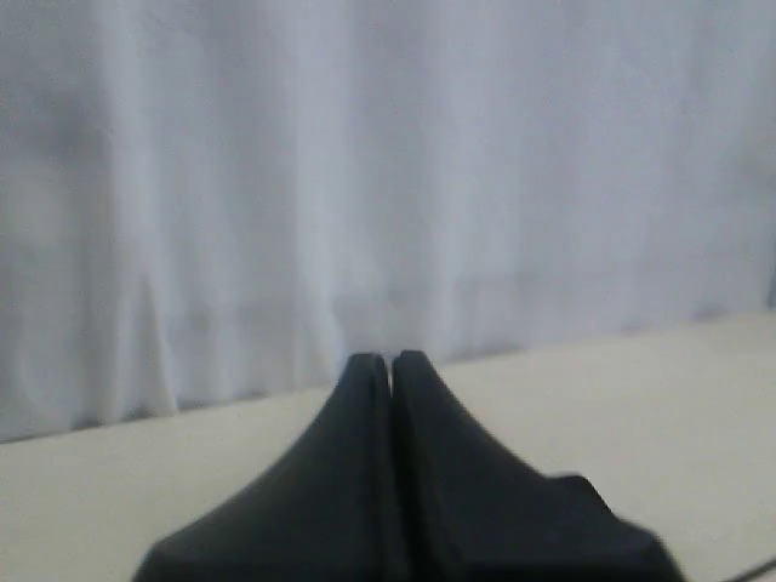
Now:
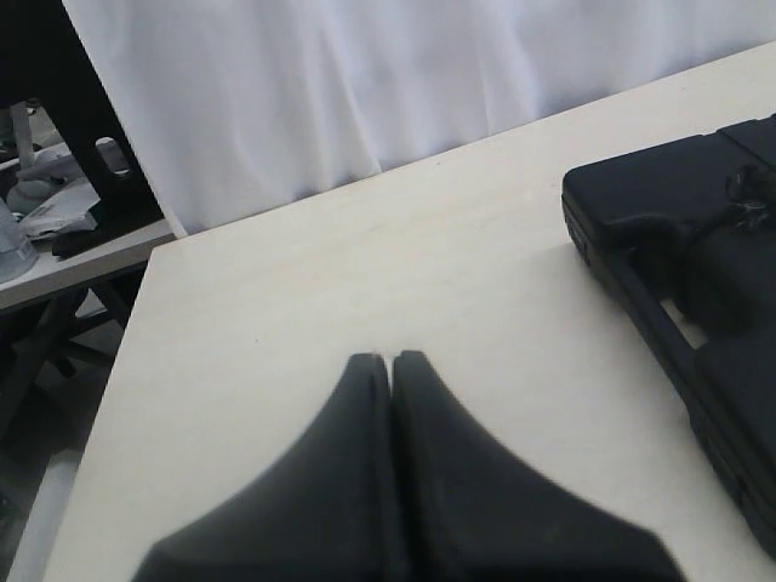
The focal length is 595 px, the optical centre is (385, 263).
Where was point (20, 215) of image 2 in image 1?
out of view
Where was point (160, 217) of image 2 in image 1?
out of view
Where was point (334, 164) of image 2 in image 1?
[127, 398]
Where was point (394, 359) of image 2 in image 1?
moved
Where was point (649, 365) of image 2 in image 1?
out of view
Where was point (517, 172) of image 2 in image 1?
hidden
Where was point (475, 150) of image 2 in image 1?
[277, 406]
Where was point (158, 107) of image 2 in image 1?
out of view
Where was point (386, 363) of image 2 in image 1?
moved
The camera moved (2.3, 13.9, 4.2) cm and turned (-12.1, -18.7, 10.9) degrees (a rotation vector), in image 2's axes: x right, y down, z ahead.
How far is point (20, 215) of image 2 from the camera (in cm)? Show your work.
Match in image 1: out of view, so can't triangulate
Depth by eye: about 85.8 cm
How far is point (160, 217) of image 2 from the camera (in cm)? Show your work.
Match in image 1: out of view, so can't triangulate
Depth by eye: about 75.0 cm
